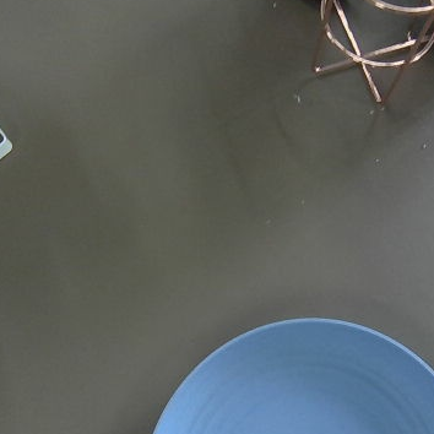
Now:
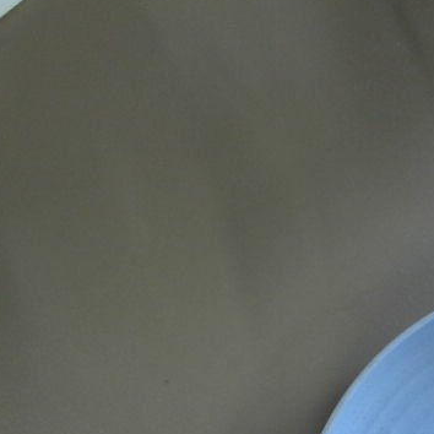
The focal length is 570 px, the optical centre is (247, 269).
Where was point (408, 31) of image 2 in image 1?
[238, 174]
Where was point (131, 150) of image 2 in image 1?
[67, 245]
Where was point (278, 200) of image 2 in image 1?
[154, 275]
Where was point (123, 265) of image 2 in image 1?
[58, 314]
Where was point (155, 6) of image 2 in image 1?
[85, 159]
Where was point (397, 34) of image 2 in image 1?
[231, 176]
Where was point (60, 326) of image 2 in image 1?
[19, 351]
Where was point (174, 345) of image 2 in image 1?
[87, 362]
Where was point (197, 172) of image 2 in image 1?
[106, 258]
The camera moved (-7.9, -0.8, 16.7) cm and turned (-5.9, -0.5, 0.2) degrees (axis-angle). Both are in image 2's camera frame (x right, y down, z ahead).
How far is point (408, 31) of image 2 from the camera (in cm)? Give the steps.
In image 1: (238, 174)
Lens distortion: small
With the camera's turn undone = (238, 174) rotated by (5.9, 0.5, -0.2) degrees = (242, 112)
Shift in x = 242 - 408 = -166 px
Pixels from centre = 242 - 247 = -5 px
Depth = (focal length * move right - pixels from centre * move ahead) / shift = (570 * (-7.9) - (-5) * 16.7) / (-166) = (-4503 - (-83.5)) / (-166) = -4419.5 / (-166) = 26.6 cm
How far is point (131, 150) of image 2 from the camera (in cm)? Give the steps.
In image 1: (67, 245)
Lens distortion: small
With the camera's turn undone = (67, 245) rotated by (5.9, 0.5, -0.2) degrees = (71, 187)
Shift in x = 71 - 131 = -60 px
Pixels from centre = 71 - 247 = -176 px
Depth = (focal length * move right - pixels from centre * move ahead) / shift = (570 * (-7.9) - (-176) * 16.7) / (-60) = (-4503 - (-2939.2)) / (-60) = -1563.8 / (-60) = 26.1 cm
